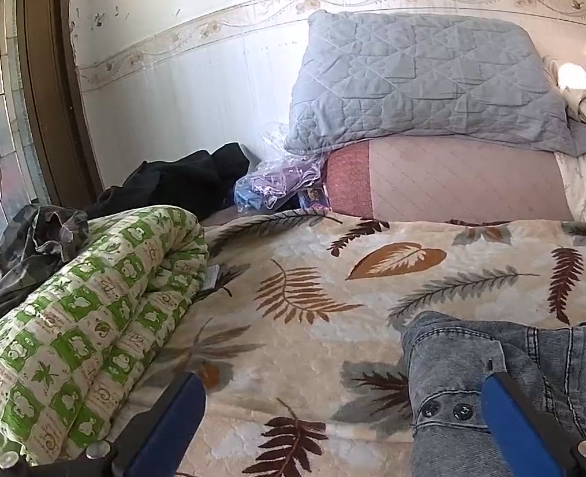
Question: Checking: how far is the surface at x=198, y=153 from my camera right now? Report lengths in centimetres.
Answer: approx. 95.4 centimeters

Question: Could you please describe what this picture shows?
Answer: It shows a bed with a leaf-patterned cover, with pillows, a rolled green-and-cream quilt and grey denim clothing on it, seen from between two blue gripper fingers.

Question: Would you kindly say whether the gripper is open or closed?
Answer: It is open.

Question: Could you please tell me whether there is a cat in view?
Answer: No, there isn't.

Question: which one is more distant the surface at x=160, y=74 or the surface at x=115, y=348
Answer: the surface at x=160, y=74

Question: Is the surface at x=78, y=48 farther from the camera than the green-checked rolled quilt at x=77, y=341?
Answer: yep

